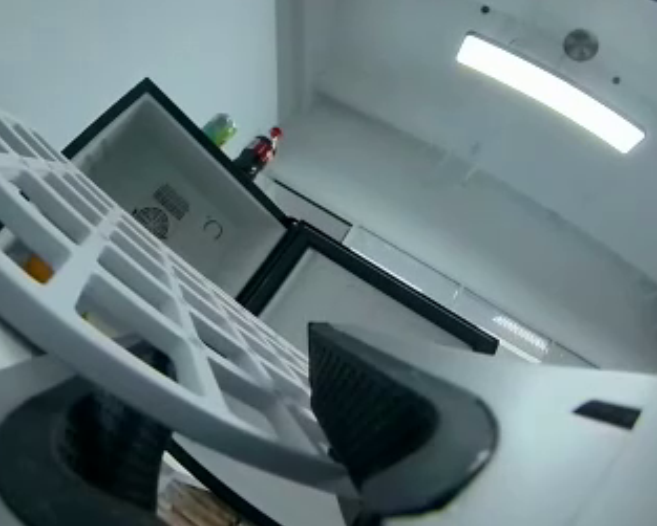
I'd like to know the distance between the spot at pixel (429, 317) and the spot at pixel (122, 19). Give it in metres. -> Roughly 1.232 metres
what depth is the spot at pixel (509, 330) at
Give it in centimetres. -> Roughly 288.3 centimetres
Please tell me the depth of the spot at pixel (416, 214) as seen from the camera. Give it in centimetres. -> Roughly 287.8 centimetres
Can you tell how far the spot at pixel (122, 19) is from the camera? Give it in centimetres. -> Roughly 69.6 centimetres
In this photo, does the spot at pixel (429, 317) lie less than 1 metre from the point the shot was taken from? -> Yes
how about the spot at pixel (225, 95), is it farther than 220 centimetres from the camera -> No
